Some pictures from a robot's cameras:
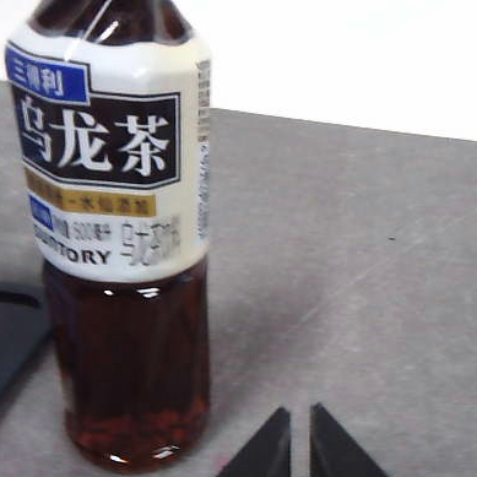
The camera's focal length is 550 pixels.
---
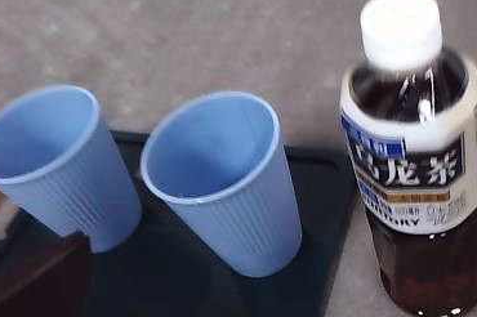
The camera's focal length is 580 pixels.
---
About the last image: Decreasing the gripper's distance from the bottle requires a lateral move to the right.
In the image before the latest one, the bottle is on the left.
